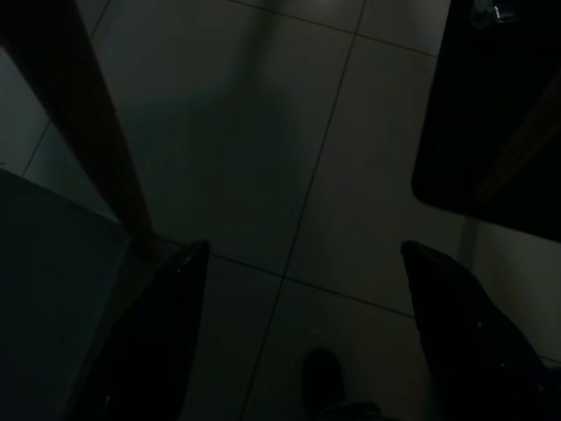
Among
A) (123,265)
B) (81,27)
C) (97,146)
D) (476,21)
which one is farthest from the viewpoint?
(476,21)

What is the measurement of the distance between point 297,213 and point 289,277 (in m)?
0.126

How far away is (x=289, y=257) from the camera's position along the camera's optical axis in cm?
67.4

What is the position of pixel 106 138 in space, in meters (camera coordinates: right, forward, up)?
(-0.149, 0.298, 0.062)

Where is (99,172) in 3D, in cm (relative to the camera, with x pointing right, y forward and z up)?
(-17.3, 33.3, 3.7)

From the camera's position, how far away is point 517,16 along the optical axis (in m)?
0.820

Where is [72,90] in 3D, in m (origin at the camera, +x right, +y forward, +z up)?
(-0.146, 0.244, 0.084)

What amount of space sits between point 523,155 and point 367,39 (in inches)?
17.79

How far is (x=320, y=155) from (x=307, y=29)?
1.060 feet

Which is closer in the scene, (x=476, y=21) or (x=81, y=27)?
(x=81, y=27)

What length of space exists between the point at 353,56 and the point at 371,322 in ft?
1.917

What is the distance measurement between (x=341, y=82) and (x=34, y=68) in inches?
26.46

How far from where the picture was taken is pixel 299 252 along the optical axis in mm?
677

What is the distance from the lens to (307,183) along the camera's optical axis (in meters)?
0.719

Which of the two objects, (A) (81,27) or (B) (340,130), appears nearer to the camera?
(A) (81,27)

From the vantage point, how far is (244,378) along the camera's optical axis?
611 millimetres

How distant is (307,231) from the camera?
68.9cm

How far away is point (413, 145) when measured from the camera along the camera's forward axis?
2.469ft

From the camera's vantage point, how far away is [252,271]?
0.662 m

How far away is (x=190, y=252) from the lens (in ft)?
0.326

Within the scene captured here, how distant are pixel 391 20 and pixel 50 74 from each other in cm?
81.5

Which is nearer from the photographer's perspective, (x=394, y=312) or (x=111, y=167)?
(x=111, y=167)

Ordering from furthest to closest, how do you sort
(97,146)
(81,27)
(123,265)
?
1. (123,265)
2. (97,146)
3. (81,27)
